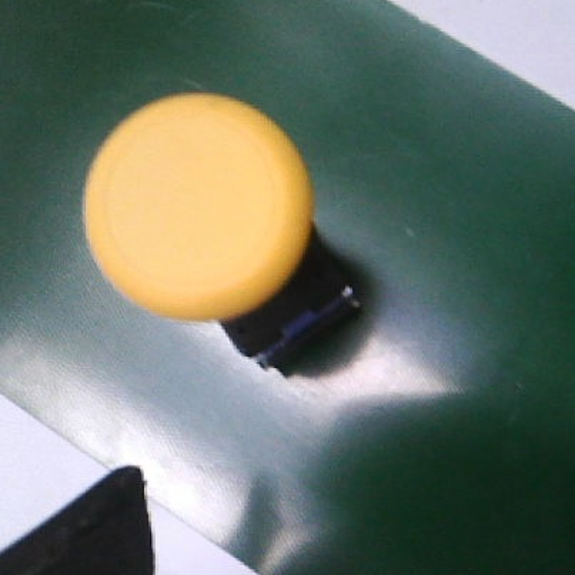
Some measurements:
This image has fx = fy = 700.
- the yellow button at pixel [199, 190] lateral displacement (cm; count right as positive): -3
